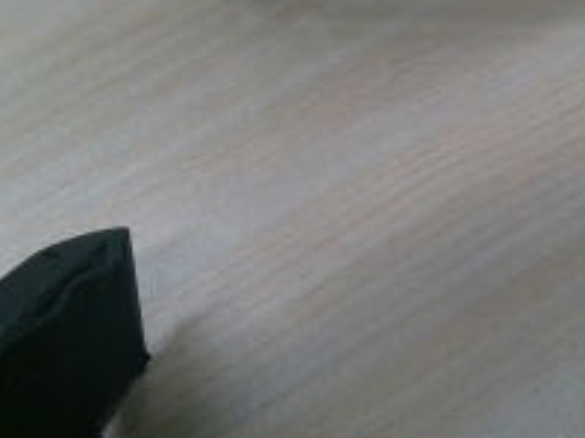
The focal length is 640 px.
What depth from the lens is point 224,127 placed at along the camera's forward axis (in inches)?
4.92

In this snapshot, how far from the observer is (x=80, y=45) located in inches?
5.48

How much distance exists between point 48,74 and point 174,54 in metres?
0.03

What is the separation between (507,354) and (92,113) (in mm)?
90

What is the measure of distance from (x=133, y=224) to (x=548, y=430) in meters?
0.08

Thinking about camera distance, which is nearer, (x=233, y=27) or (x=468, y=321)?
(x=468, y=321)

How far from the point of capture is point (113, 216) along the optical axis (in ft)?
0.39

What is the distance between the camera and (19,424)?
69mm

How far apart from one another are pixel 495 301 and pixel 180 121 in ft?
0.22

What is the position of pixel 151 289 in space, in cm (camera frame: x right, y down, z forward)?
(-2.3, 1.2, 11.3)

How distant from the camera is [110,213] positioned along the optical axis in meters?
0.12

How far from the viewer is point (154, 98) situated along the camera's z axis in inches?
5.14

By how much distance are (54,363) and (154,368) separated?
1.34 inches

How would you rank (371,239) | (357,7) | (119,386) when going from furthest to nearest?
(357,7)
(371,239)
(119,386)

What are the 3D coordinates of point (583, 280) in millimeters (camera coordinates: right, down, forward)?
(49, 10, 101)

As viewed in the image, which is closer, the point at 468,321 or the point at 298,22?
the point at 468,321

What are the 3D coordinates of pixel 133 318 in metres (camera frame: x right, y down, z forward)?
(-0.021, 0.014, 0.091)

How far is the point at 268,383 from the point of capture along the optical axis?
10.2cm

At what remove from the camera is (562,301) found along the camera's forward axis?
0.10m

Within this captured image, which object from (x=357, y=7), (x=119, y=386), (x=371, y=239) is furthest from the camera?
(x=357, y=7)

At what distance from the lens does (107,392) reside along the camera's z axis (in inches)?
3.33

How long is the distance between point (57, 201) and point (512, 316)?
0.08m

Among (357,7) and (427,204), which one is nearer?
(427,204)
